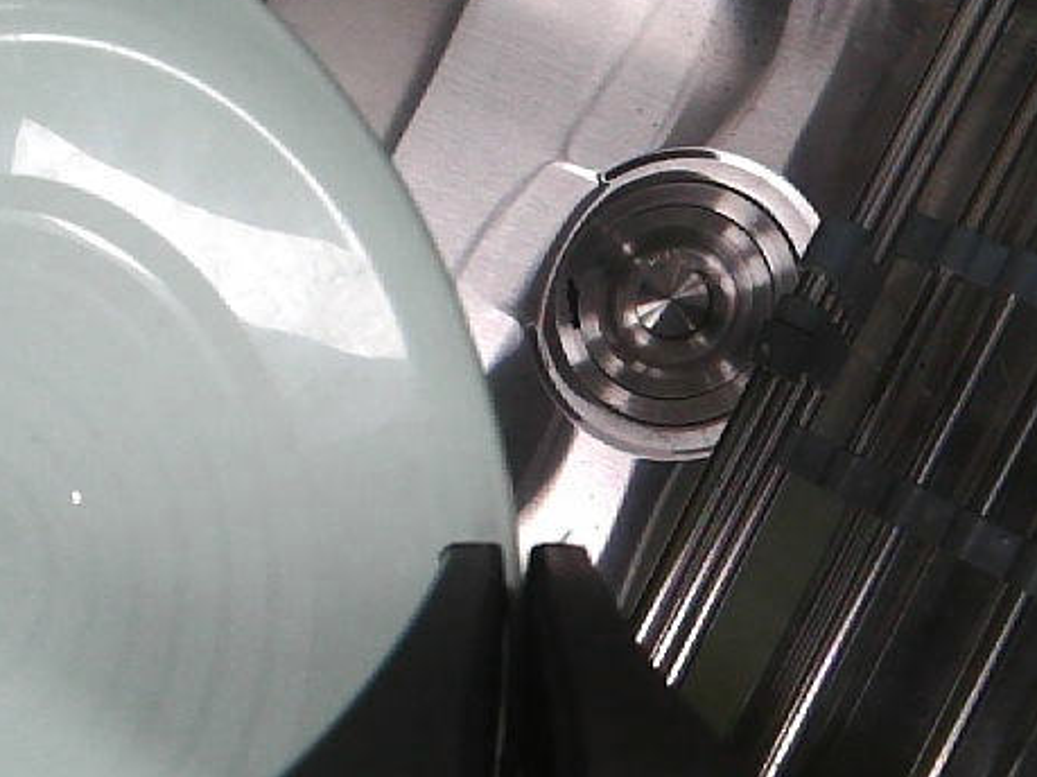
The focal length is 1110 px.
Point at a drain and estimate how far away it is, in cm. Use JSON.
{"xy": [672, 263], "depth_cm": 50.0}
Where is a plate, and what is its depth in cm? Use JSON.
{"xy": [145, 428], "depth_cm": 15.2}
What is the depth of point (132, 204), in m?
0.155
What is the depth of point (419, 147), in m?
0.558
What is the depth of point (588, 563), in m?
0.110
